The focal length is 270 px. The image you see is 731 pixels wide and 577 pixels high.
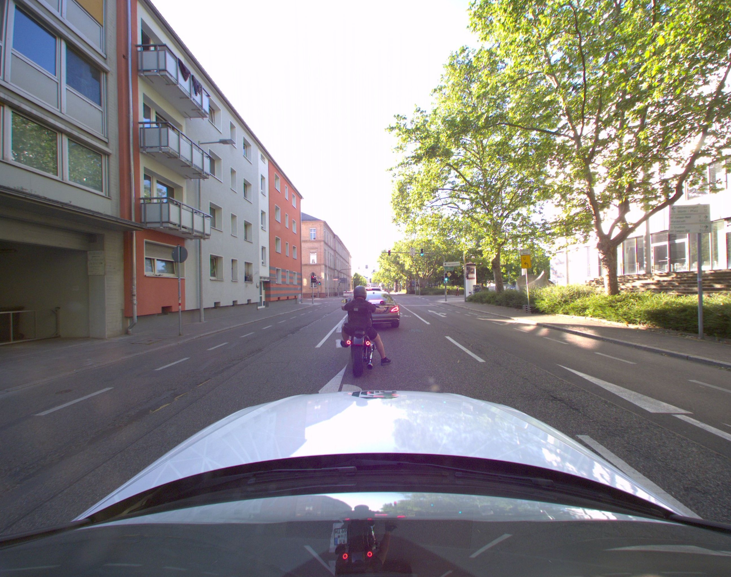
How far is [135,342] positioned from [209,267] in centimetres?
620

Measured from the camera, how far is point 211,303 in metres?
14.3

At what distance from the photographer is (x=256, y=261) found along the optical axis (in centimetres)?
1976

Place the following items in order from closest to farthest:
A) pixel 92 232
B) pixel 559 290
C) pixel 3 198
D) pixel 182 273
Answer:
pixel 3 198 < pixel 92 232 < pixel 182 273 < pixel 559 290

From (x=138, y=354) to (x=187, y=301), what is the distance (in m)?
5.76

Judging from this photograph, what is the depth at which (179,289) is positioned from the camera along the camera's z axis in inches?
471

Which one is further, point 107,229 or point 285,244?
point 285,244

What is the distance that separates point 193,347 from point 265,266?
14377 mm

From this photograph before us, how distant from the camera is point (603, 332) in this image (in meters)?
8.58

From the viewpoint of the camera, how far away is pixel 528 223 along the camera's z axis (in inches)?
810

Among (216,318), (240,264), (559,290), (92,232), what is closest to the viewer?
(92,232)

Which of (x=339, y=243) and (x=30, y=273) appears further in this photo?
(x=339, y=243)

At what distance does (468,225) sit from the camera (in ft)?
72.0

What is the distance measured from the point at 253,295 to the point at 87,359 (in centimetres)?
1269

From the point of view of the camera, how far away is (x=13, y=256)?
911cm

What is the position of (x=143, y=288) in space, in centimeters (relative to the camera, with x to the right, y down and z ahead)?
(-840, 6, 1012)

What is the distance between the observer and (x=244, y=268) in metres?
17.8

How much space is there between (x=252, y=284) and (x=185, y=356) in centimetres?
1280

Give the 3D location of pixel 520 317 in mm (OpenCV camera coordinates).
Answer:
(7204, 1451, 13175)

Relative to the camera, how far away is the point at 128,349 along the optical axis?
764 cm

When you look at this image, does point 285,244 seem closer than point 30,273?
No

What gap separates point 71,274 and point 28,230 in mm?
2148

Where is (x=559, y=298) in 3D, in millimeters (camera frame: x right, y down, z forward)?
(9021, 542, 13072)
